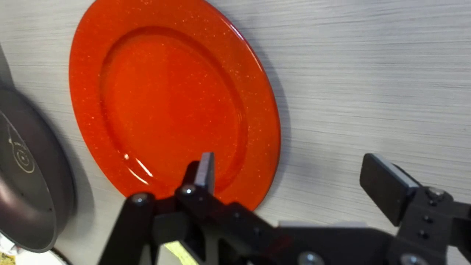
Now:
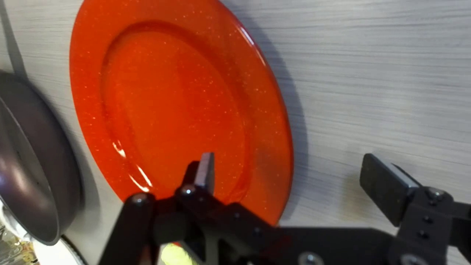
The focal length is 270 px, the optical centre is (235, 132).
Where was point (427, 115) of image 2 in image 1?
[376, 86]
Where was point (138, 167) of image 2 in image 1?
[137, 160]
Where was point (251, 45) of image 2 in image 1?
[242, 40]
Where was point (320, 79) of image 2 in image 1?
[296, 66]
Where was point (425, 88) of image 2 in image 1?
[372, 66]
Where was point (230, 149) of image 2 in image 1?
[224, 132]
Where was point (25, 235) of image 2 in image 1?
[12, 247]
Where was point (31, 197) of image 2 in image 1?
[16, 209]
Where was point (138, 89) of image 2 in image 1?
[137, 88]
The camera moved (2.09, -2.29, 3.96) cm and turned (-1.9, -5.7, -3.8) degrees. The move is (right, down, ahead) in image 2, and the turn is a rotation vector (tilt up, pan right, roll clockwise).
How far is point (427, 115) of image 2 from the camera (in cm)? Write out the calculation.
In image 1: (376, 86)
Lens distortion: small
Corrected for the turn = (376, 86) rotated by (1.9, 5.7, 3.8) degrees = (416, 85)
Parallax in y = 85 − 115 = -30 px
Pixels from centre = 85 − 132 = -47 px
Depth = (focal length × move down − pixels from centre × move ahead) / parallax = (270 × (-2.29) − (-47) × 3.96) / (-30) = (-618.3 − (-186.12)) / (-30) = -432.18 / (-30) = 14.4 cm
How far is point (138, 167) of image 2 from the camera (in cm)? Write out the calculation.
In image 1: (137, 160)
Lens distortion: small
Corrected for the turn = (137, 160) rotated by (1.9, 5.7, 3.8) degrees = (165, 145)
Parallax in x = 165 − 138 = 27 px
Pixels from centre = 165 − 235 = -70 px
Depth = (focal length × move right − pixels from centre × move ahead) / parallax = (270 × 2.09 − (-70) × 3.96) / 27 = (564.3 − (-277.2)) / 27 = 841.5 / 27 = 31.2 cm
